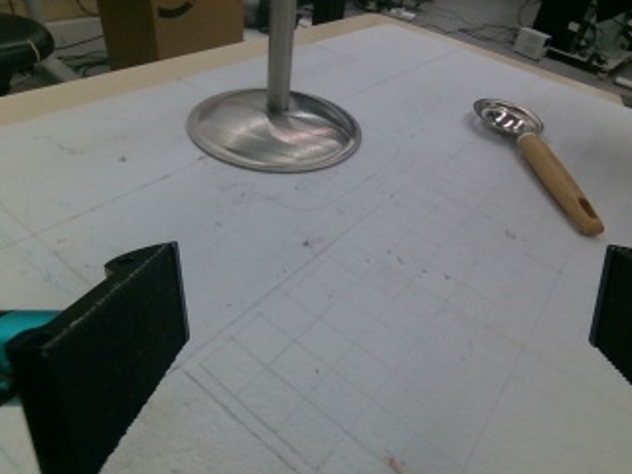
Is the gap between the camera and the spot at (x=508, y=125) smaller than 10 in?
No.
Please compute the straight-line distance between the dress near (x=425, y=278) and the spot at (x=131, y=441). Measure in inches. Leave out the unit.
Not visible.
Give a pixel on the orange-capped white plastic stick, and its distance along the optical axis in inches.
Not in the image.
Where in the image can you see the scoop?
(x=542, y=162)
